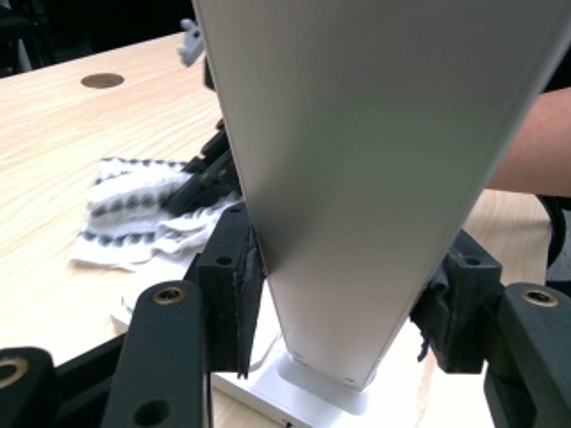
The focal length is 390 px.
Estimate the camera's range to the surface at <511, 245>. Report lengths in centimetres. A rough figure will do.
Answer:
It's roughly 30 cm from the lens.
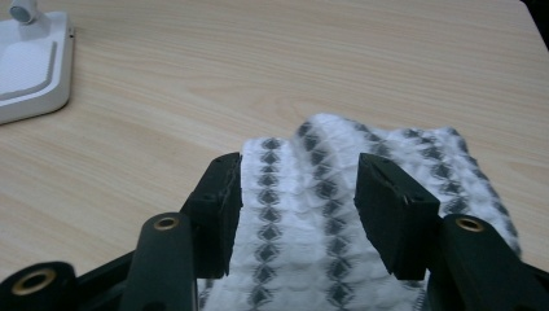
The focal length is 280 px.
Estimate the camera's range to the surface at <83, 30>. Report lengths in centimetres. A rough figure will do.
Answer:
It's roughly 32 cm from the lens.
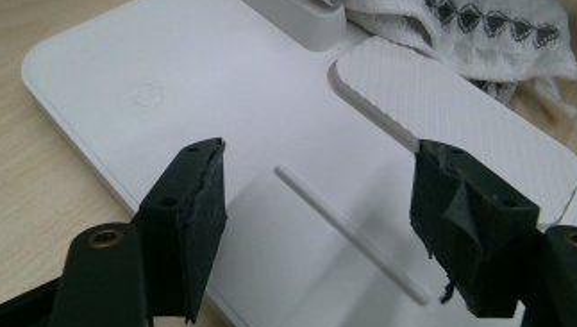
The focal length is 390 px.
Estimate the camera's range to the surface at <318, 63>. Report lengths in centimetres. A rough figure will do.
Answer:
It's roughly 15 cm from the lens.
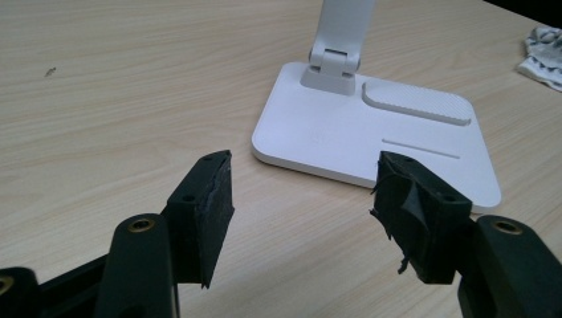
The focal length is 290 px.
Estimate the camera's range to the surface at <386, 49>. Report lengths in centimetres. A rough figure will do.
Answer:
It's roughly 35 cm from the lens.
